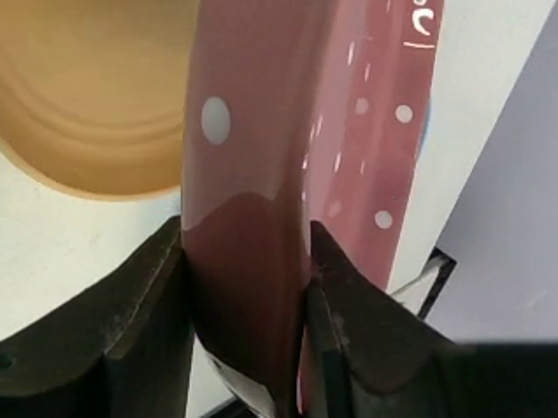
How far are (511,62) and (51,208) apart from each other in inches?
17.07

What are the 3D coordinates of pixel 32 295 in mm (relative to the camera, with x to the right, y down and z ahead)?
(-107, 37, 300)

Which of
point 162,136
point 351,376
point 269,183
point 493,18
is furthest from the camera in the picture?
point 493,18

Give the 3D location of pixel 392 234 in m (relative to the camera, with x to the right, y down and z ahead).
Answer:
(0.039, 0.008, 0.239)

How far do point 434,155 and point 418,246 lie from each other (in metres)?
0.139

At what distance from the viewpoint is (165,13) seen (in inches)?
9.95

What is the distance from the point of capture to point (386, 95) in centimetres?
22.2

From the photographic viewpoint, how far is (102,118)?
0.261 meters

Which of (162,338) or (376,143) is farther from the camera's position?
(376,143)

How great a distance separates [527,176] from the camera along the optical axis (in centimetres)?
71.0

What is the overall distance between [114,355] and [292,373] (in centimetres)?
3.9

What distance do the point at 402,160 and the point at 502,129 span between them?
51.7 centimetres

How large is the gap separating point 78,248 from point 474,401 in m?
0.287

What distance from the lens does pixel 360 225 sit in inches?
9.25

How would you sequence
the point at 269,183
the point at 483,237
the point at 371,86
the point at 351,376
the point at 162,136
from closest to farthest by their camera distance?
the point at 351,376, the point at 269,183, the point at 371,86, the point at 162,136, the point at 483,237

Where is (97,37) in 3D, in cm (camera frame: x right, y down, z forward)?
(-6.4, -6.0, 23.6)

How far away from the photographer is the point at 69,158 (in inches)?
9.76

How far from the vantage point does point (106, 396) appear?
0.223 ft

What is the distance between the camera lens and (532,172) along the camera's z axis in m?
0.704

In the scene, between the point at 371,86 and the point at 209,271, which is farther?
the point at 371,86

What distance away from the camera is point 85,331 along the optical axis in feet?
0.281

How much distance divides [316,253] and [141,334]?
0.134 feet

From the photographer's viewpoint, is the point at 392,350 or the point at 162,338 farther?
the point at 162,338
